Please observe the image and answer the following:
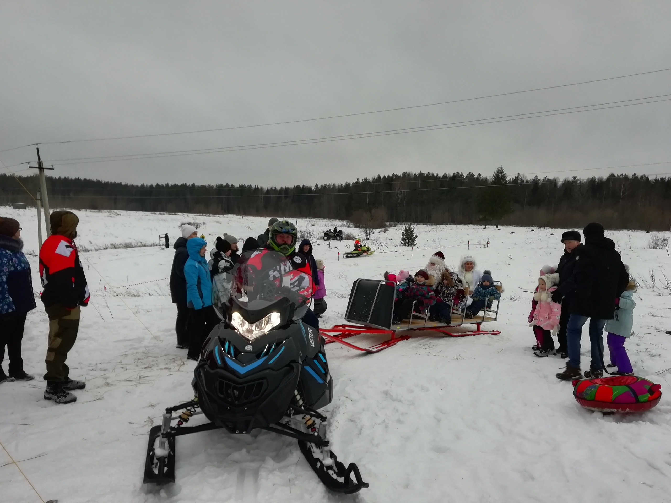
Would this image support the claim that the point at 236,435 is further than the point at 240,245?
No

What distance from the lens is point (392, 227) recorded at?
43.2 m

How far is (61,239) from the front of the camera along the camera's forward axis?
3.60 m

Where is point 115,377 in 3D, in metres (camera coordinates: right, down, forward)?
(-2.74, 1.57, 4.38)

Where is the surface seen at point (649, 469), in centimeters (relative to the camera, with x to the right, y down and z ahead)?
(220, 152, 246)

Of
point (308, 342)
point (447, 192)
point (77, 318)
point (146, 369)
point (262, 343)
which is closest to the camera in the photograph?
point (262, 343)

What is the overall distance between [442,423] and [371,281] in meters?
2.96

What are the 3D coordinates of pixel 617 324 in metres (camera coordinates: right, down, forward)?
(3.19, 0.83, 3.97)

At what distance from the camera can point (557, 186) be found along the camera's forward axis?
2448 inches

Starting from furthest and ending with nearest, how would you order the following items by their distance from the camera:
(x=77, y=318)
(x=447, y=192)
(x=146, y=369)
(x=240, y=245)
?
(x=447, y=192) → (x=240, y=245) → (x=146, y=369) → (x=77, y=318)

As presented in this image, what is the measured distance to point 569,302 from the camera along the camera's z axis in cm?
429

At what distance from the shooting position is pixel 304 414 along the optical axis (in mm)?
2797

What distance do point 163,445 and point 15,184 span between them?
250 ft

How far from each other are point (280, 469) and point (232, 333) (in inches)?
42.0

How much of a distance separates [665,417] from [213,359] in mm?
3767

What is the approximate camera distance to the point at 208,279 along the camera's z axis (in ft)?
16.5

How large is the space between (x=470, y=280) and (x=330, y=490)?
16.2 feet

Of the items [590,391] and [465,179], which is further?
[465,179]

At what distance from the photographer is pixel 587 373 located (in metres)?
4.00

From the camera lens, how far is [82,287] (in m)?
3.70

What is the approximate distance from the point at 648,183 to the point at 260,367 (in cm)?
6681

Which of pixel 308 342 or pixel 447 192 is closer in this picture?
pixel 308 342

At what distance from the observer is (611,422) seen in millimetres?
2949
